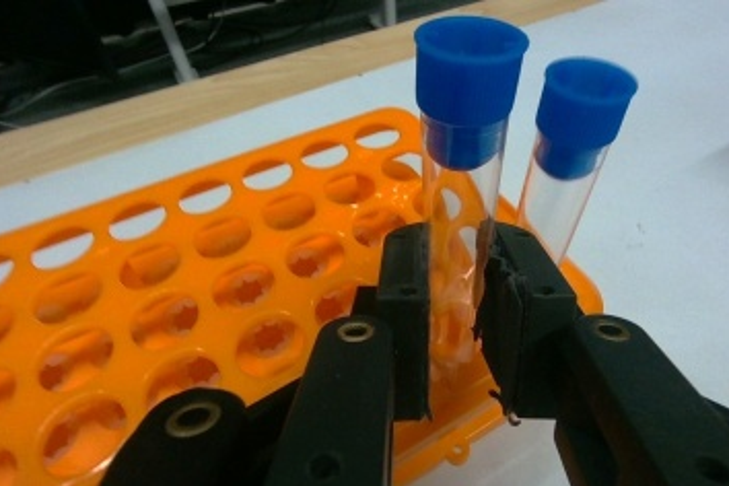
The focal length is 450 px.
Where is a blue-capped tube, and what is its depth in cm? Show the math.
Position in the image: (592, 87)
Endpoints: (529, 228), (599, 61)
Apparent span = √((599 − 529)² + (228 − 61)²) = 181 px
True span ≈ 3.4 cm
Distance = focal length × true span / apparent span = 450 × 3.4 / 181 = 8.5 cm
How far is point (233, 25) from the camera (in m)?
1.74
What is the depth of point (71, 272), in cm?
13.4
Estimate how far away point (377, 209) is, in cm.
15.1
